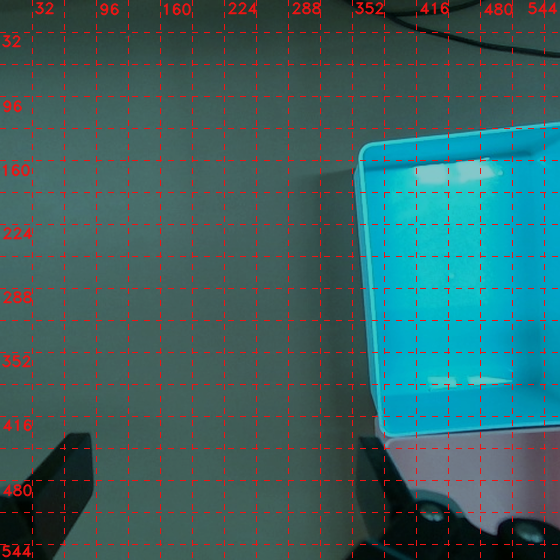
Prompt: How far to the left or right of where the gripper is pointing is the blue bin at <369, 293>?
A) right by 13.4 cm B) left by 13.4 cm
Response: A

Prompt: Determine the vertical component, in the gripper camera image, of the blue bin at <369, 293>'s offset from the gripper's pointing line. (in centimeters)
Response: up by 0.9 cm

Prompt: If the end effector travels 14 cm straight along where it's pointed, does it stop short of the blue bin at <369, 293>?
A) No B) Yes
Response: B

